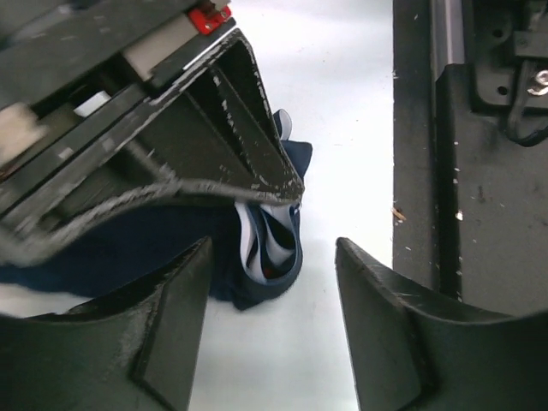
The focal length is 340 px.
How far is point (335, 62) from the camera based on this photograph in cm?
21.7

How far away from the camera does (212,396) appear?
0.17 meters

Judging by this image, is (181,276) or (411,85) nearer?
(181,276)

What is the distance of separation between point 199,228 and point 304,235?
0.06 metres

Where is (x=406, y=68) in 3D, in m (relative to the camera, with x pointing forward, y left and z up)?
(0.233, -0.091, 0.098)

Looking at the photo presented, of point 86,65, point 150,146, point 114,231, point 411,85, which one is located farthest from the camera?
point 411,85

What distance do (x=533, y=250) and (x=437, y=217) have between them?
50 millimetres

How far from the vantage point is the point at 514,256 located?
18.0 centimetres

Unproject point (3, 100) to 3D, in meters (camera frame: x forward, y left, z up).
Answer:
(0.064, 0.053, 0.021)

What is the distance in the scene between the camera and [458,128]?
201mm

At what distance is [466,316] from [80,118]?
0.10m

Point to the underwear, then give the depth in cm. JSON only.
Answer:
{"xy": [268, 248], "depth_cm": 14.4}

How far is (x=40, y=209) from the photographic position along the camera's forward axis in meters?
0.07

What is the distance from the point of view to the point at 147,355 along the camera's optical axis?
0.246 feet

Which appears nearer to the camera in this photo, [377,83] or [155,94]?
[155,94]

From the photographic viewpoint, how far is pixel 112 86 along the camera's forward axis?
9.3 cm

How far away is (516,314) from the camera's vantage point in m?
0.17

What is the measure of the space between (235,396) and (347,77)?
0.647ft
